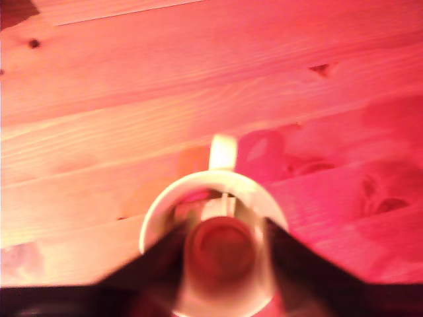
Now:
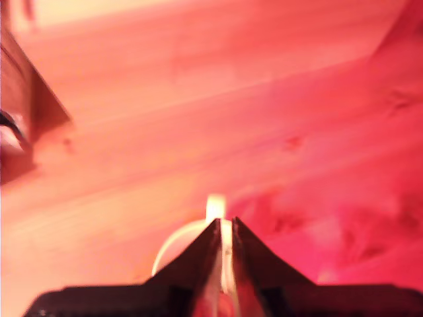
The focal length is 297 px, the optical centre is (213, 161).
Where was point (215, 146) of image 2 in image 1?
[224, 65]
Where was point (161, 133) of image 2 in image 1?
[156, 42]
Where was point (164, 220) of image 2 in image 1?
[159, 155]
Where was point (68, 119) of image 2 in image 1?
[35, 12]
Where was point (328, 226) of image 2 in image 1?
[348, 174]
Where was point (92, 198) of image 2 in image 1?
[69, 120]
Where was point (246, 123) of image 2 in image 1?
[265, 38]
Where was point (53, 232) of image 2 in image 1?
[24, 159]
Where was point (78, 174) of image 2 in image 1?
[51, 87]
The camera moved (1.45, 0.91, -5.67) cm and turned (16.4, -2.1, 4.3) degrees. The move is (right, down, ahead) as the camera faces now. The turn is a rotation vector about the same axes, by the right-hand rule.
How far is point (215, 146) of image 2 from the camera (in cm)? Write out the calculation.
In image 1: (224, 65)
Lens distortion: small
Corrected for the turn = (224, 65) rotated by (-16.4, 2.1, -4.3) degrees = (230, 152)
Disparity in x = 230 - 215 = 15 px
Pixels from centre = 230 - 213 = 17 px
Depth = (focal length × move right - pixels from centre × move ahead) / disparity = (297 × 1.45 - 17 × (-5.67)) / 15 = (430.65 - (-96.39)) / 15 = 527.04 / 15 = 35.1 cm
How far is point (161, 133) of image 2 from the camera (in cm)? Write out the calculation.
In image 1: (156, 42)
Lens distortion: small
Corrected for the turn = (156, 42) rotated by (-16.4, 2.1, -4.3) degrees = (166, 137)
Disparity in x = 166 - 161 = 5 px, too small to triangulate
Estimated depth ≈ 35.3 cm
